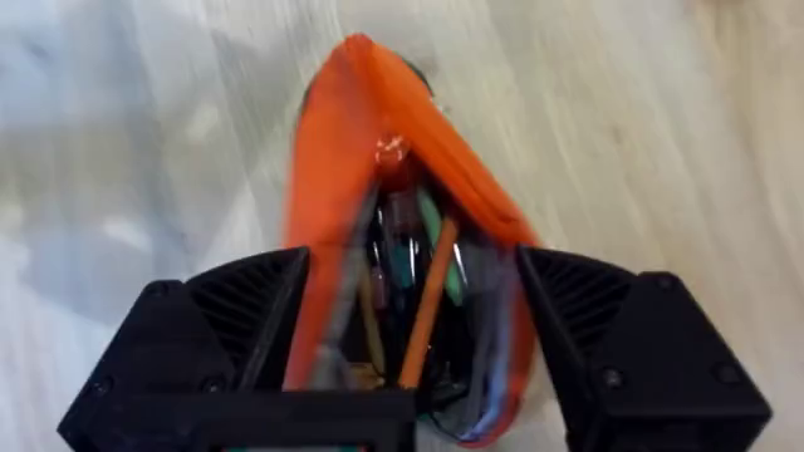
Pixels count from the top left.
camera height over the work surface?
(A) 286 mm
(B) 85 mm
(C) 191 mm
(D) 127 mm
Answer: A
